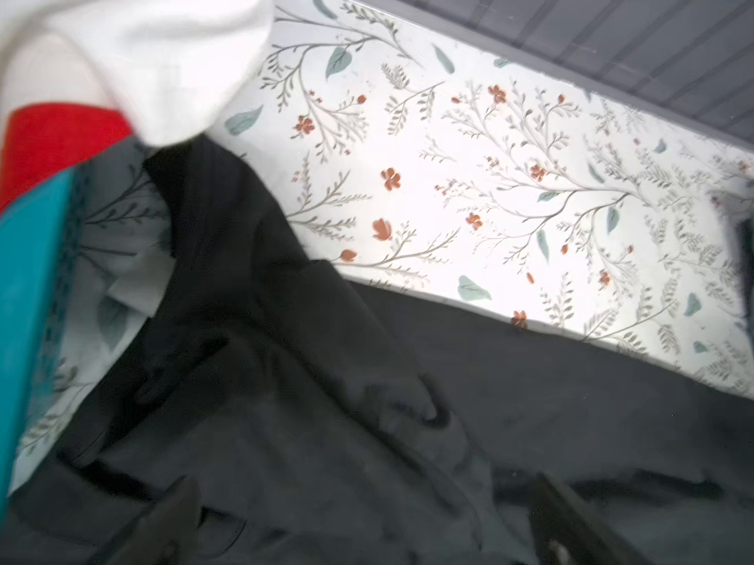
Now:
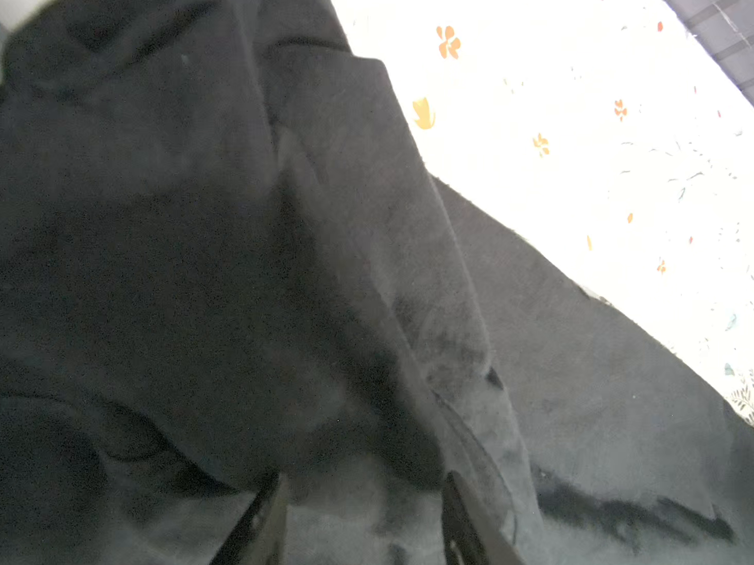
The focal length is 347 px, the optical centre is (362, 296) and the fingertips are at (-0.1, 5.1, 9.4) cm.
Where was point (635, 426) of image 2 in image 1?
[594, 419]
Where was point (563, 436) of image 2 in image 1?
[529, 441]
